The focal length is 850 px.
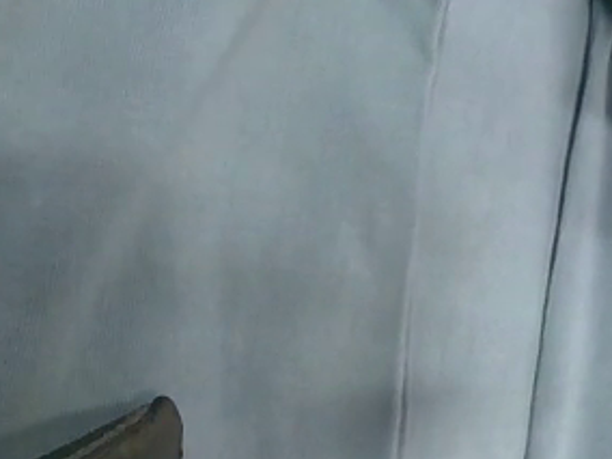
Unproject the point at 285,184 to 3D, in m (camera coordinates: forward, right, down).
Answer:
(0.178, -0.004, -0.009)

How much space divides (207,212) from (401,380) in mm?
65

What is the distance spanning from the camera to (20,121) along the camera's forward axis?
0.150 metres

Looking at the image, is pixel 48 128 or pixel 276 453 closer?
pixel 48 128

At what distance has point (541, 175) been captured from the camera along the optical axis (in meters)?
0.224

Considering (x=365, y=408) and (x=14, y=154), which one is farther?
(x=365, y=408)

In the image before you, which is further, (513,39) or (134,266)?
(513,39)

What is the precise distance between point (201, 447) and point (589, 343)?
0.399ft

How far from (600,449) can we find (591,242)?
6.5cm

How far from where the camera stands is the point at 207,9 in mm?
165

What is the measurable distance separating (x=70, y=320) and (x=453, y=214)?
9.5cm

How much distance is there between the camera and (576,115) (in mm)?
232

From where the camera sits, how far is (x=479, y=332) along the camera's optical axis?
8.51 inches

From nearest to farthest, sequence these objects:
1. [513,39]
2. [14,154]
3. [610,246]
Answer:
[14,154] < [513,39] < [610,246]

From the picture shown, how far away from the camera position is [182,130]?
164 millimetres

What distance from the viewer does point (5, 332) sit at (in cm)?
15.0

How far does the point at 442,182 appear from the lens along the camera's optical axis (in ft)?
0.670

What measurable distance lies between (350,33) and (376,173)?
30 millimetres

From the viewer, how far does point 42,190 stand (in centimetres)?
15.2

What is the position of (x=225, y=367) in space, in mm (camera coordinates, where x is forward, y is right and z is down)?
(173, -16, 28)

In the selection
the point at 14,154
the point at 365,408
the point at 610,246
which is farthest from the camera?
the point at 610,246

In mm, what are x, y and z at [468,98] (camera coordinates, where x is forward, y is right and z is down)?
(207, 40, -32)

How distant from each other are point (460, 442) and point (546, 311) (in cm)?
4.5
